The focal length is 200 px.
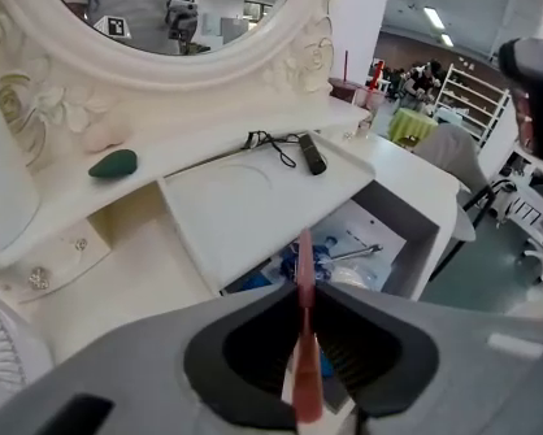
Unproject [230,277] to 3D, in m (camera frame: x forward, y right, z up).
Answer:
(0.153, -0.032, -0.046)

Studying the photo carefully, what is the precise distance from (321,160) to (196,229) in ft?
0.536

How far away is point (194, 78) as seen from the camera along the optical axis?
24.4 centimetres

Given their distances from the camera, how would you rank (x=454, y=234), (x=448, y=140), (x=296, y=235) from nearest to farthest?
(x=296, y=235), (x=454, y=234), (x=448, y=140)

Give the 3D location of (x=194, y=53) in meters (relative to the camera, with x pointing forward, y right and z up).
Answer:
(0.239, -0.133, 0.249)

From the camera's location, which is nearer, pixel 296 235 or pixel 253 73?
pixel 296 235

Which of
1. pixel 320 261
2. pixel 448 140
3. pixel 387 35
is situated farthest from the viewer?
pixel 387 35

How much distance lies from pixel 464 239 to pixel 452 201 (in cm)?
62.3

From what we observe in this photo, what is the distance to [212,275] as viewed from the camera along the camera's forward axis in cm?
14.5

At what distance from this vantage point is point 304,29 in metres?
0.278

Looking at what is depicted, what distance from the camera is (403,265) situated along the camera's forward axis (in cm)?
22.1

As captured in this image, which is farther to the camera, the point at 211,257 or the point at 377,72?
the point at 377,72

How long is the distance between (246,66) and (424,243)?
1.295ft

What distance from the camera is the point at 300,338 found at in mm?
107

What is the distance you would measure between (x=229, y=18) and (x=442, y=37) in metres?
5.736

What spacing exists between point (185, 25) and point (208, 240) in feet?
1.041

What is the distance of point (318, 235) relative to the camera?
0.248m

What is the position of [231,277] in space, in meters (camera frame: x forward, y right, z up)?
(0.153, -0.031, -0.047)

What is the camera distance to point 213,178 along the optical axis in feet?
0.732

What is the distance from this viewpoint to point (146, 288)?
0.210m

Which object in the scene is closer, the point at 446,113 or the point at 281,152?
the point at 281,152

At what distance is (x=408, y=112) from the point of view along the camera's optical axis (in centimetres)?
201.7

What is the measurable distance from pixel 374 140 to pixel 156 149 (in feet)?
1.772
